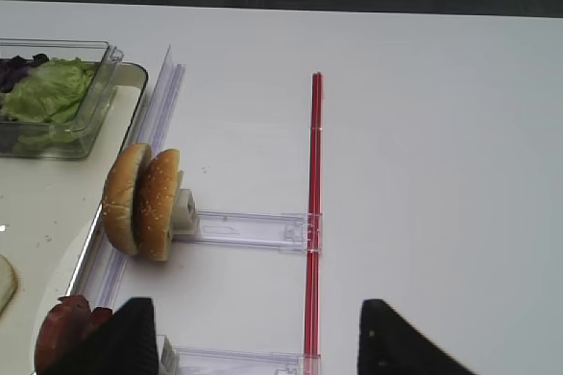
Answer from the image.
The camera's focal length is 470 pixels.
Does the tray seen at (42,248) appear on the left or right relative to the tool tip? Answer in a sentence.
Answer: In this image, the tray seen at (42,248) sits on the gripper's left.
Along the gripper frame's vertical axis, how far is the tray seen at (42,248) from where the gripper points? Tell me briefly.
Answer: Shift 0.108 m down.
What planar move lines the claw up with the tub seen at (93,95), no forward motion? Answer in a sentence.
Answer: Aiming the tool tip at the tub seen at (93,95) without moving forward requires 0.164 m left and 0.002 m up.
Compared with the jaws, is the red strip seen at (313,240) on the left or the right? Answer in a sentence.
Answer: To reach the red strip seen at (313,240), the hand has to go right.
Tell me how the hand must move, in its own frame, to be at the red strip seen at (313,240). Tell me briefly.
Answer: You'd move 0.050 m right, 0.103 m down and 0.266 m forward.
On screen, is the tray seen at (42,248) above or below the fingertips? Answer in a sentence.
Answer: The tray seen at (42,248) appears above the fingertips in the picture.
